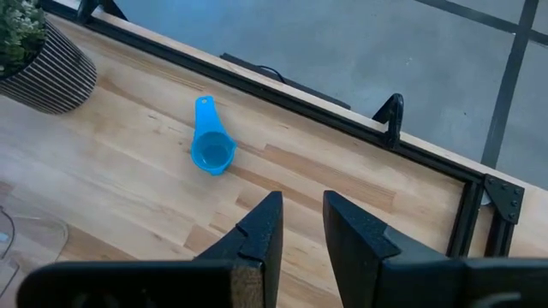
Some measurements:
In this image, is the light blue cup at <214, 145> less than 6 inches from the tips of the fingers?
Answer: nope
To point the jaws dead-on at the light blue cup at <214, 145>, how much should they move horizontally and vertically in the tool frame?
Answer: 4.5 inches to the left / 3.4 inches down
